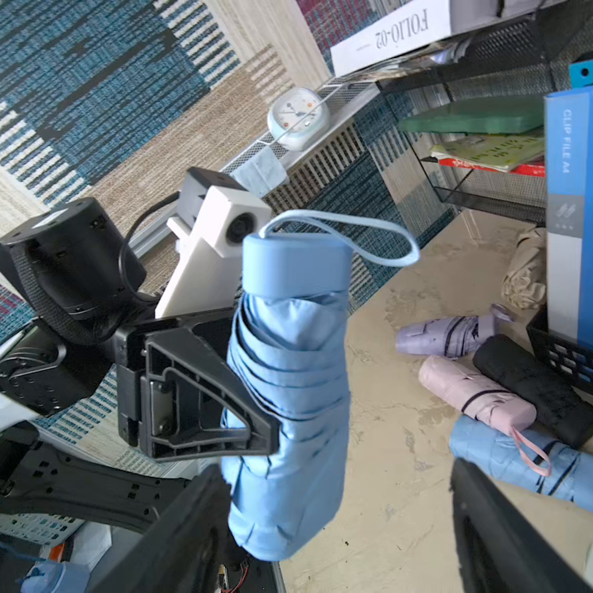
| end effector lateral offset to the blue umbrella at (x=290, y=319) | left 2.2 cm |
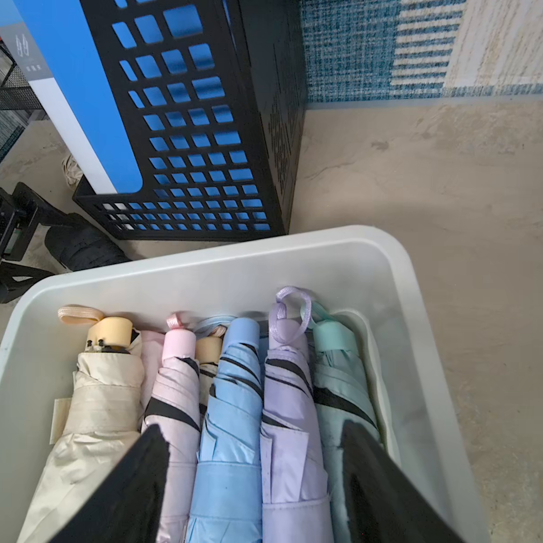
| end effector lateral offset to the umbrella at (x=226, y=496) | left 1.8 cm |
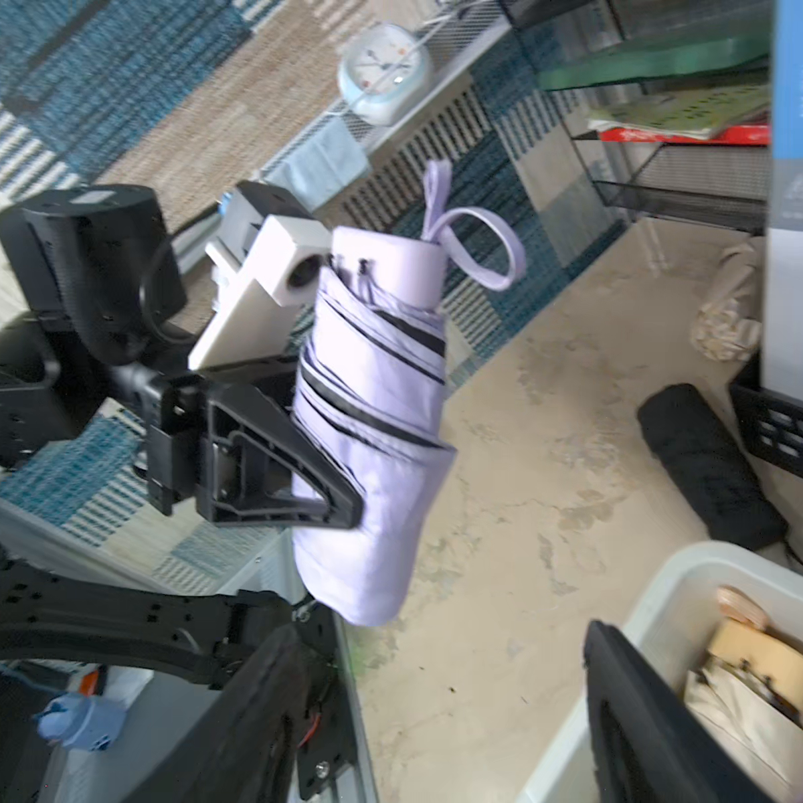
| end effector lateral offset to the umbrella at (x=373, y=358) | left 3.0 cm |
